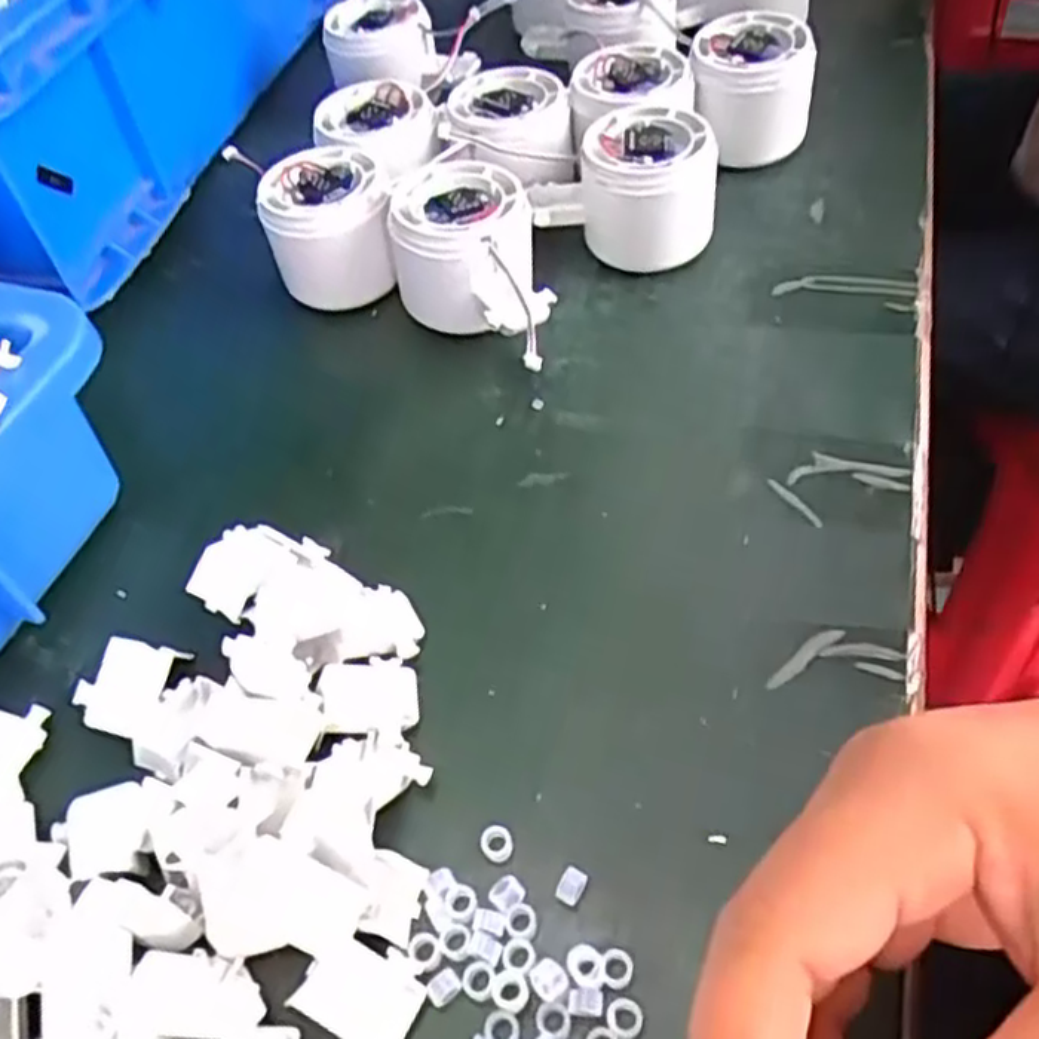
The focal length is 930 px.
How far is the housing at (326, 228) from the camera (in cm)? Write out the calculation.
Edges: (325, 146), (325, 311)
Physical size ~ 7.4 cm
Size in pixels = 311 - 146 = 165 px
Distance = focal length * physical size / size in pixels = 930 * 7.4 / 165 = 41.7 cm
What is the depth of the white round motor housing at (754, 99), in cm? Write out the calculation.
Edges: (753, 9), (753, 169)
Physical size ~ 7.7 cm
Size in pixels = 169 - 9 = 160 px
Distance = focal length * physical size / size in pixels = 930 * 7.7 / 160 = 44.8 cm
